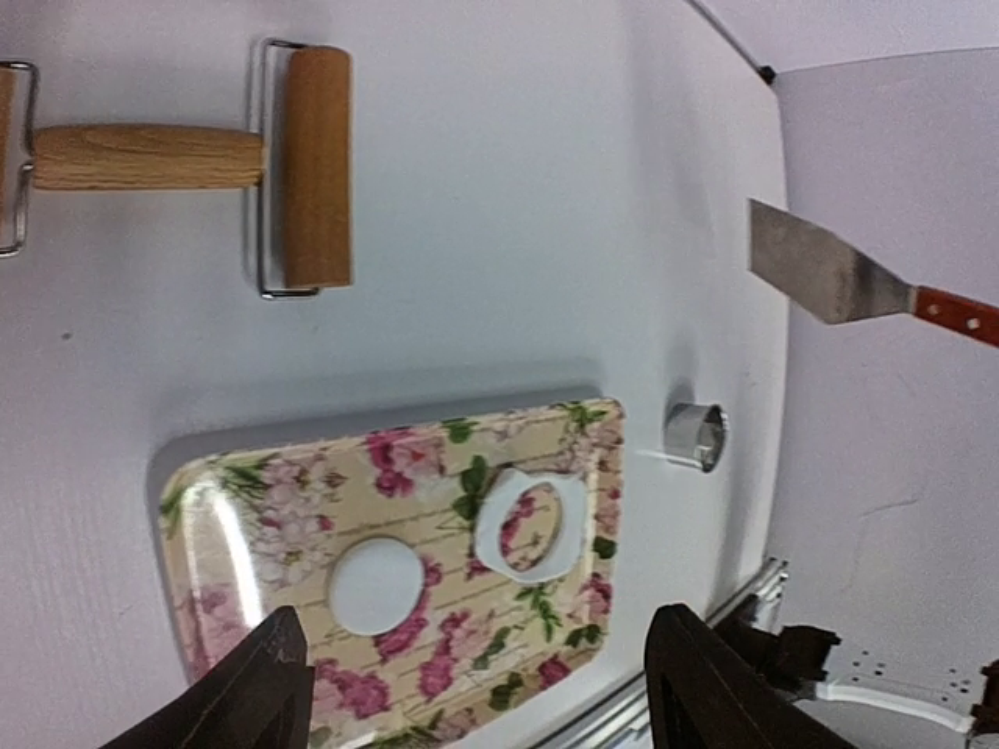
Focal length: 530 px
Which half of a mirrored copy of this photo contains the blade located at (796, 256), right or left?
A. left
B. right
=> A
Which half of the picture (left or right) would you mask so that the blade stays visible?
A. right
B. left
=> B
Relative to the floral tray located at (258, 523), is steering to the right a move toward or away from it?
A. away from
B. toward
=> A
